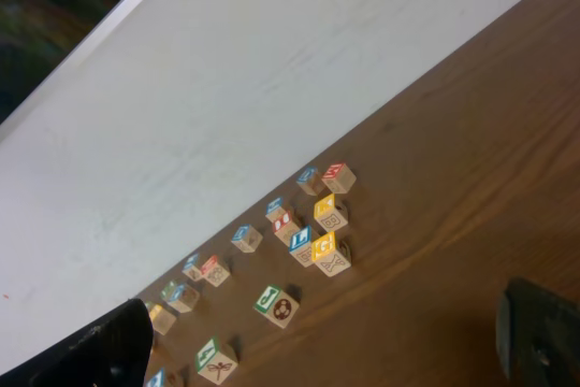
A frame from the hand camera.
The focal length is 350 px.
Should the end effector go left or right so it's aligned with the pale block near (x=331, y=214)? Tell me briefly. Right, as far as I can tell.
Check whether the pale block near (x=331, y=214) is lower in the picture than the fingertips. No.
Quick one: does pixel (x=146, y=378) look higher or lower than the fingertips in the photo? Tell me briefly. In the photo, pixel (x=146, y=378) appears lower than the fingertips.
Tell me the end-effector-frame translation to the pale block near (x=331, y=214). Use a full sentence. Move 0.018 m to the right, 0.125 m down and 0.295 m forward.
